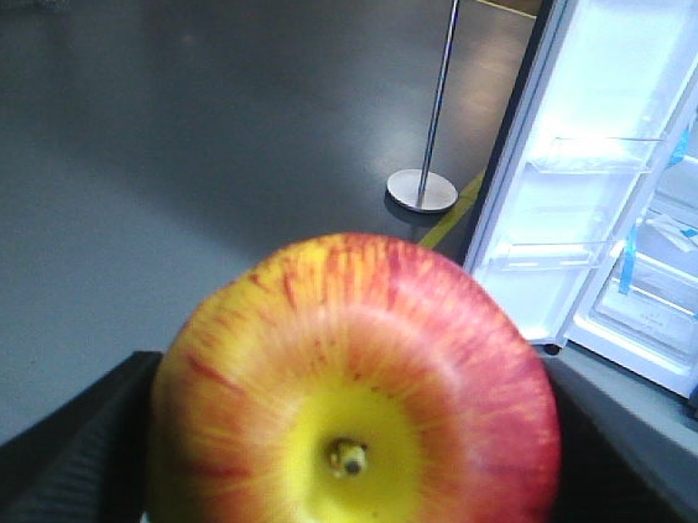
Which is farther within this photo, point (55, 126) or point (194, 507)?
point (55, 126)

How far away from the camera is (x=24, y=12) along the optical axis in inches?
122.04

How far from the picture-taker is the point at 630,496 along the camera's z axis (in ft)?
0.272

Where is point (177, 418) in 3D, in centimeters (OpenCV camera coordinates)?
(-2.6, 2.4, 9.5)

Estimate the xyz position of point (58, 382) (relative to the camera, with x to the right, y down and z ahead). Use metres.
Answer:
(-0.699, 0.292, 1.491)

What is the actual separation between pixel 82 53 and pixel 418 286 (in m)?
3.188

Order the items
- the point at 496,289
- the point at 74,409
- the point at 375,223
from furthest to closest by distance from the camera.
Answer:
the point at 375,223, the point at 496,289, the point at 74,409

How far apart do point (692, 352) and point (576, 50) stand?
974mm

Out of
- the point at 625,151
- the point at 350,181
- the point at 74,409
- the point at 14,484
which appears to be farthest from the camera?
the point at 350,181

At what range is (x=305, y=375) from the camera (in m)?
0.094

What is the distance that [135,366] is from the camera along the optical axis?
4.30 inches

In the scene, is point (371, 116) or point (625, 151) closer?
point (625, 151)

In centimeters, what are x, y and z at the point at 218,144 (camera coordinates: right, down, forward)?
(-51.9, -46.8, 242.1)

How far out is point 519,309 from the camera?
5.296 ft

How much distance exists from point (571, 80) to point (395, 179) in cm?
119.1

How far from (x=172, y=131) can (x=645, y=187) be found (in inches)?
70.11

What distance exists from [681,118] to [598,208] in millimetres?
254

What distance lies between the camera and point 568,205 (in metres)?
1.375

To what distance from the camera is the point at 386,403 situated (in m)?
0.095

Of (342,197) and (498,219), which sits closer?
(498,219)

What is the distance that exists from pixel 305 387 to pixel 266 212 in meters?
2.053

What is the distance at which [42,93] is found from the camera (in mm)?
2537

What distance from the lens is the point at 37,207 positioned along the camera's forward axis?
198.5 cm
